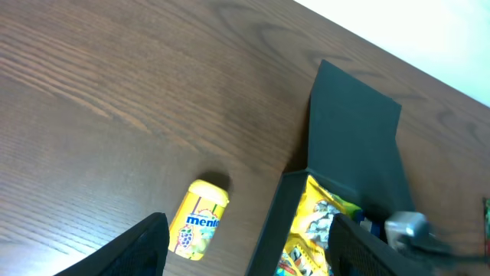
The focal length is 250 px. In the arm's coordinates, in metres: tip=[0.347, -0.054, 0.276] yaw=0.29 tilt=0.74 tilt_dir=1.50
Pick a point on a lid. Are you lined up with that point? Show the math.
Lid: pixel (208, 191)
Spot straight below the gripper: (189, 205)
Offset right in the image ~ 0.022 m
Offset up in the image ~ 0.017 m
Image right, in the arm's axes = (cos(yaw), sin(yaw)) = (cos(0.29), sin(0.29)) = (0.958, 0.286)
Image up, in the arm's axes = (-sin(yaw), cos(yaw)) = (-0.286, 0.958)
Move = offset right * image right + offset up * image up = 0.022 * (0.958, 0.286) + 0.017 * (-0.286, 0.958) = (0.016, 0.023) m
New position = tip + move = (0.347, -0.054) + (0.016, 0.023) = (0.363, -0.031) m
Length of the move = sqrt(0.016**2 + 0.023**2) = 0.028 m
Lined up (within 0.02 m)? 0.028 >= 0.02, so no
